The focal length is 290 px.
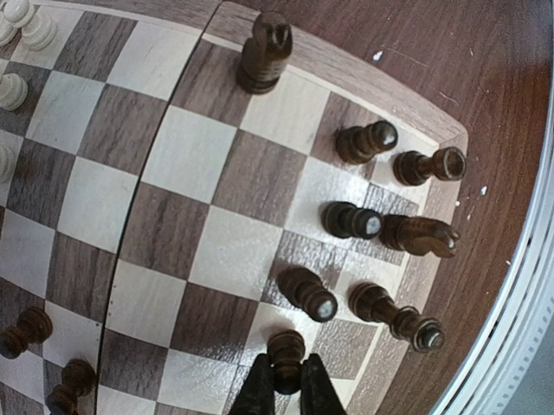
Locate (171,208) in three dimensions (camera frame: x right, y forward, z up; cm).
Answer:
(-4.2, 10.2, 0.3)

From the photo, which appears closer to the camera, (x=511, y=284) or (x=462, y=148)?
(x=462, y=148)

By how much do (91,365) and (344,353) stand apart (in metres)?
0.114

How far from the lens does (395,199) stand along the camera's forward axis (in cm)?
12.5

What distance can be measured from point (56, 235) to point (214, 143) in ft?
0.242

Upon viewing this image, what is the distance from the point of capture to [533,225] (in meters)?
0.193

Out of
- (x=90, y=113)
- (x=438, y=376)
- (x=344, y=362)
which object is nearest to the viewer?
(x=90, y=113)

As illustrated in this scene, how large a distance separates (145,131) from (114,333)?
0.265ft

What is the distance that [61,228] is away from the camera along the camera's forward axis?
0.298ft

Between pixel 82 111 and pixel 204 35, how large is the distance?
2.26 inches

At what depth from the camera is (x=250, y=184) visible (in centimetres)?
10.9

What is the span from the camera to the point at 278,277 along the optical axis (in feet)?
0.372

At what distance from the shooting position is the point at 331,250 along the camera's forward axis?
0.389 feet

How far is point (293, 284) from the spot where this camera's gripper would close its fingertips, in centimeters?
3.0

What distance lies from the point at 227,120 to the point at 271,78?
0.076 feet

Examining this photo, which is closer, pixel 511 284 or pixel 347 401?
pixel 347 401

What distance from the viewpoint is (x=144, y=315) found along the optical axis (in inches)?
3.97

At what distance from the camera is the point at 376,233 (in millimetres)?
94

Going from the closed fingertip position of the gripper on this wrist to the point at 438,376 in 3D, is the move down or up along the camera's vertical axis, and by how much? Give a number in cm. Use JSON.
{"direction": "down", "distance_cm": 6.6}

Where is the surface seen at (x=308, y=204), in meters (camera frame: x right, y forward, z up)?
(0.009, 0.115, 0.005)

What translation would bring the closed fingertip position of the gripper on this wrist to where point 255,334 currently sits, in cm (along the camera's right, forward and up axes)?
(-1.3, 2.0, 0.4)

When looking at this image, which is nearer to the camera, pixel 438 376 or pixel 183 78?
pixel 183 78

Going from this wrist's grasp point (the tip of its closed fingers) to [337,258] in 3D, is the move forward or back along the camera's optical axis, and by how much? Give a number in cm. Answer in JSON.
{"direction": "forward", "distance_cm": 2.6}

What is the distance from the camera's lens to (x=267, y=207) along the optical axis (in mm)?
111

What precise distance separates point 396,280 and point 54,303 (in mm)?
152

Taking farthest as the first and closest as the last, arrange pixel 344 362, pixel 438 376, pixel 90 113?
pixel 438 376
pixel 344 362
pixel 90 113

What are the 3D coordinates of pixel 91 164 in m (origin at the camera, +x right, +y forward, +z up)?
(-0.073, 0.093, 0.019)
